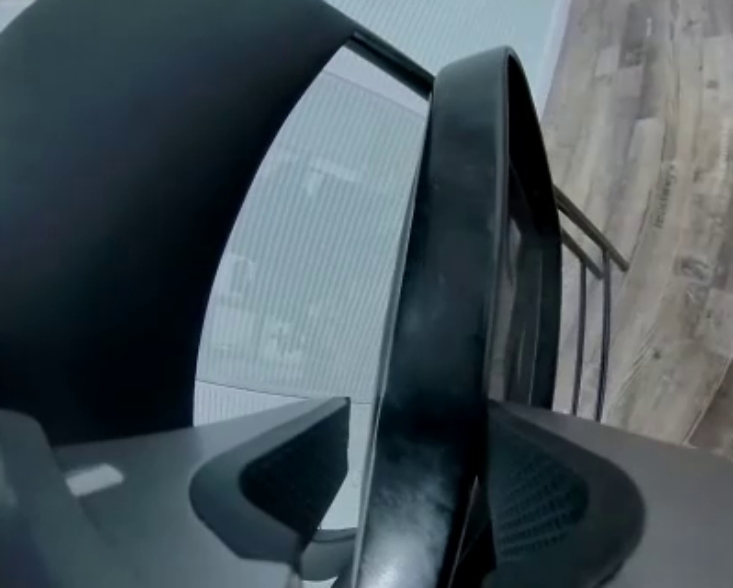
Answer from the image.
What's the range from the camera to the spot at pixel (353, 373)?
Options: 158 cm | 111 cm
111 cm
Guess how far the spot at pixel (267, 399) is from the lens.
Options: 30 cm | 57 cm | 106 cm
106 cm
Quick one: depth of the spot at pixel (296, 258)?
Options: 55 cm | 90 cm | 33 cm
90 cm
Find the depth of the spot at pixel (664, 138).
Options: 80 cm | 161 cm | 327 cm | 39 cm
39 cm
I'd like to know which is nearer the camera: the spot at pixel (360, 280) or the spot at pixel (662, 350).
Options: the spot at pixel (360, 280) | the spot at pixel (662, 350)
the spot at pixel (662, 350)
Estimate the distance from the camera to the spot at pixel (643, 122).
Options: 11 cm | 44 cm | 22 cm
44 cm
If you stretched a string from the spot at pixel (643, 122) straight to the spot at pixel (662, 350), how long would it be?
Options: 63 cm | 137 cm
63 cm
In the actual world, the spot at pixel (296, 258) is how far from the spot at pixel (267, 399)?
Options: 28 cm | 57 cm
57 cm
